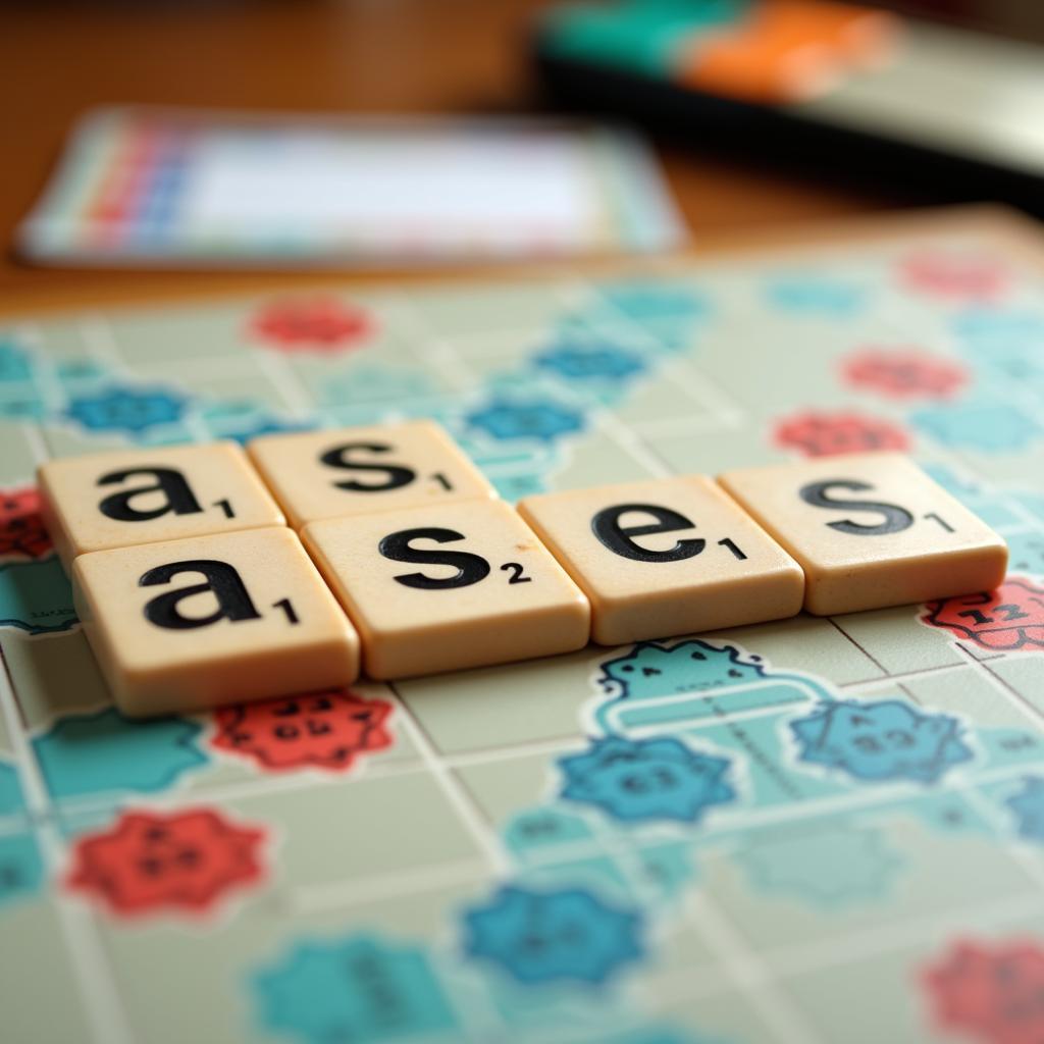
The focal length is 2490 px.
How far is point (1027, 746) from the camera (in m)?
0.176
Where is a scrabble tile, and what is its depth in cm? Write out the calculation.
Position in the image: (212, 622)
Edge pixels: (76, 610), (354, 631)
Apparent size = sqrt((354 - 76)^2 + (631 - 610)^2) = 279 px
True size: about 2.0 cm
Distance from the camera = focal length * true size / apparent size = 2490 * 2.0 / 279 = 17.8 cm
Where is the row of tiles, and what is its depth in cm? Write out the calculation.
Position in the image: (464, 561)
Edge pixels: (69, 568), (1004, 546)
Apparent size = sqrt((1004 - 69)^2 + (568 - 546)^2) = 935 px
True size: about 7.1 cm
Distance from the camera = focal length * true size / apparent size = 2490 * 7.1 / 935 = 18.9 cm
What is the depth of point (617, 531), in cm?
19.3
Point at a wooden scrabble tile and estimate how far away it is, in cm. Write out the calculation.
Position in the image: (449, 588)
Edge pixels: (315, 561), (589, 615)
Apparent size = sqrt((589 - 315)^2 + (615 - 561)^2) = 279 px
True size: about 2.1 cm
Distance from the camera = focal length * true size / apparent size = 2490 * 2.1 / 279 = 18.7 cm
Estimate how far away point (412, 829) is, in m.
0.165
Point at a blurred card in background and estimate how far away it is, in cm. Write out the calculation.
Position in the image: (344, 192)
Edge pixels: (46, 192), (662, 187)
Apparent size = sqrt((662 - 46)^2 + (192 - 187)^2) = 616 px
True size: about 7.6 cm
Distance from the camera = focal length * true size / apparent size = 2490 * 7.6 / 616 = 30.7 cm
